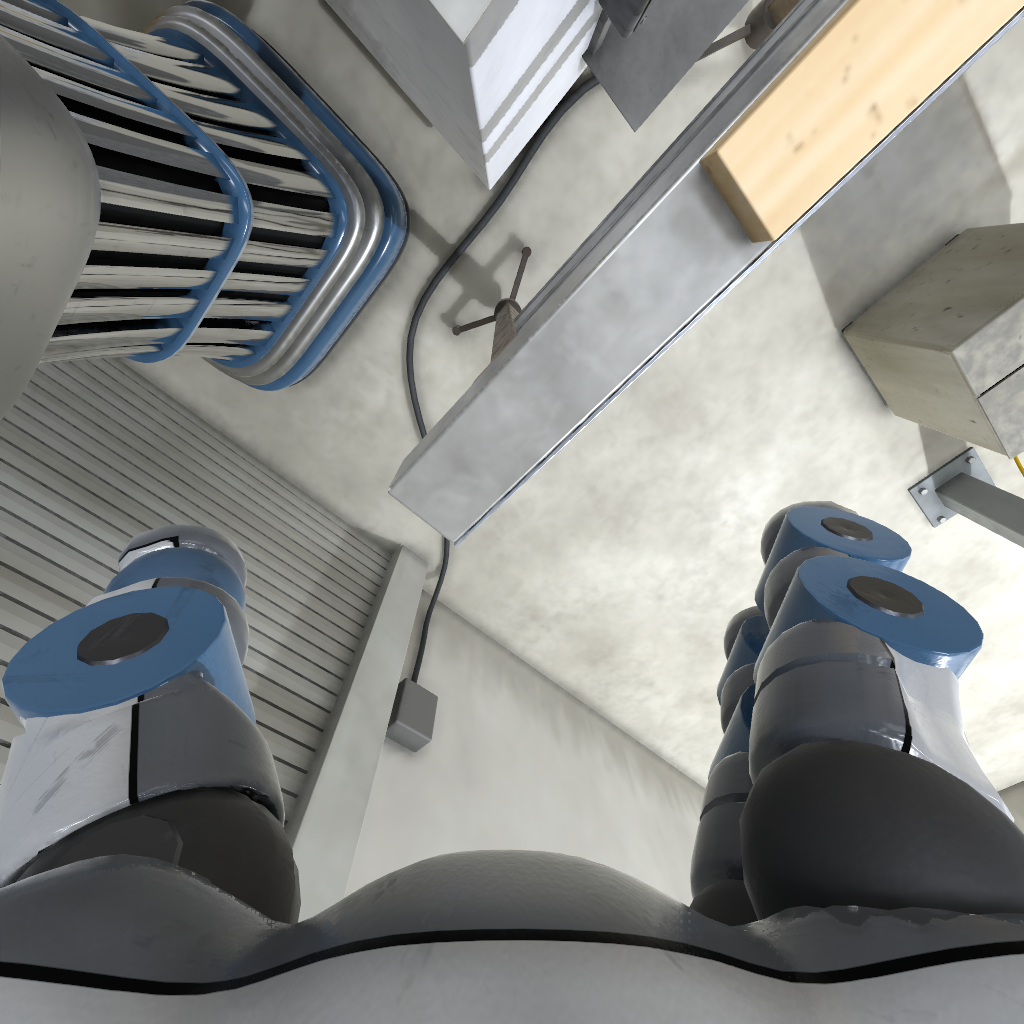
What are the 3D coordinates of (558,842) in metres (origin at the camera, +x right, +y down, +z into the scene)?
(0.117, 0.830, 1.140)

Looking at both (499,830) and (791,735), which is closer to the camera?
(791,735)

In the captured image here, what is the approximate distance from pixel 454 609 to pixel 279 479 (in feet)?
2.132

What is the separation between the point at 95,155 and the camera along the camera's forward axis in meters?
0.415

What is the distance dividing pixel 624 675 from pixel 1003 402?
1.229 m

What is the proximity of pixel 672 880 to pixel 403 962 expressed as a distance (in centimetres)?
179.9

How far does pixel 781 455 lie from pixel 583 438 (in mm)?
553

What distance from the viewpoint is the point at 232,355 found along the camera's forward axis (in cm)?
82.9

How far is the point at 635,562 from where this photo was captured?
55.36 inches

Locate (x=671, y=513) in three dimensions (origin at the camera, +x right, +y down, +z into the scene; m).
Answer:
(0.466, 0.004, 1.328)

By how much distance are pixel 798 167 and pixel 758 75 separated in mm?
80

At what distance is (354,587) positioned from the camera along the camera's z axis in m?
1.161

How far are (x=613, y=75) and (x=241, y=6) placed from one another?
712 millimetres

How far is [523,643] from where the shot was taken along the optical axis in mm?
1554

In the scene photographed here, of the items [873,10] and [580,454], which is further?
[580,454]

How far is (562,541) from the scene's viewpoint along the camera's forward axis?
4.480 ft

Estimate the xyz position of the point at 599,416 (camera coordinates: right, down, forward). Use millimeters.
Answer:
(229, -250, 1189)

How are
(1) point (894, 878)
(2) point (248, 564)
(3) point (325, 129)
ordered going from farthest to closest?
(2) point (248, 564), (3) point (325, 129), (1) point (894, 878)

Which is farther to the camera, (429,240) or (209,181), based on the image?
(429,240)

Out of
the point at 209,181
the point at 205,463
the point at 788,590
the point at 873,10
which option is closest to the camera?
the point at 788,590

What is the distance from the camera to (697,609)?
1.498 m

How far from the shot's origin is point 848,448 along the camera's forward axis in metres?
1.244

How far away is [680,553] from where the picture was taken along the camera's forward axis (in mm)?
1394
